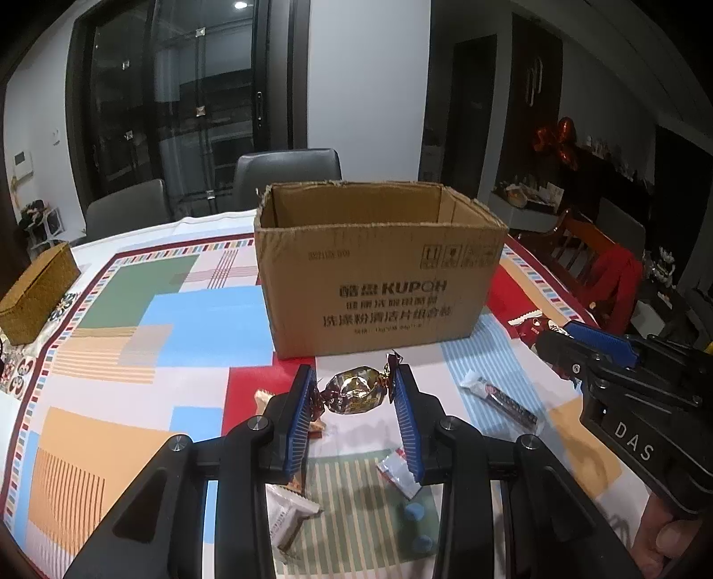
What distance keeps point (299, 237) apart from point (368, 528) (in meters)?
0.23

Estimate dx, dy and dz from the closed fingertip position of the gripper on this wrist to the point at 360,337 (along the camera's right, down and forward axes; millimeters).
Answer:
(7, 1, 149)

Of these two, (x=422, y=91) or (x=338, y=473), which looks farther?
(x=422, y=91)

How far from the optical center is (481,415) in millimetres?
240

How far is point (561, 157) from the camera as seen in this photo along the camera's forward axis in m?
1.68

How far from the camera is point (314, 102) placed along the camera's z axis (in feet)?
3.41

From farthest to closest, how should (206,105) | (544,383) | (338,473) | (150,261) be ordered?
(206,105) → (150,261) → (544,383) → (338,473)

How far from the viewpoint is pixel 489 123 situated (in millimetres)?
2005

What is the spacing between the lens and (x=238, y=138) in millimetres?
1185

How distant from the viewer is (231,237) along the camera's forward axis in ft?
1.71

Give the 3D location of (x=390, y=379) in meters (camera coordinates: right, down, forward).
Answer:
(0.016, 0.033, 0.116)

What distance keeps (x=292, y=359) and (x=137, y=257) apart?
481 millimetres

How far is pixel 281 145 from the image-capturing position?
124.2 centimetres

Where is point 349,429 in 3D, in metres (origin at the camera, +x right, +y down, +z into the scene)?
(-0.003, 0.115, 0.232)

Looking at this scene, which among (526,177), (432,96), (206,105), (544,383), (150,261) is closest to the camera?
(544,383)

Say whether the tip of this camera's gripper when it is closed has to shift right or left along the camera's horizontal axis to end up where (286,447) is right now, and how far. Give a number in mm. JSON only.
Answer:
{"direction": "left", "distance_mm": 19}

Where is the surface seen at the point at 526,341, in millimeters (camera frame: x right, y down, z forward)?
(110, 25, 149)

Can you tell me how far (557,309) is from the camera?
369 mm

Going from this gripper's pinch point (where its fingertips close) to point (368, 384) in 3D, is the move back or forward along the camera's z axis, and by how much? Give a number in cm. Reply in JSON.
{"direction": "back", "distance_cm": 2.0}

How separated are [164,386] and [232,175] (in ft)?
4.67

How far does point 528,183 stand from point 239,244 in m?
2.71

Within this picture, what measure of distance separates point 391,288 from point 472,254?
83mm

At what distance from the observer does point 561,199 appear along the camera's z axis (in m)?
1.97

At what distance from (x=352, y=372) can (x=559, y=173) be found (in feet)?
10.00

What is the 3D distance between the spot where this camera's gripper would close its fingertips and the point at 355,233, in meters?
0.12

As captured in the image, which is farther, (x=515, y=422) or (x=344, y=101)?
(x=344, y=101)

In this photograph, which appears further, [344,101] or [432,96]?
[432,96]
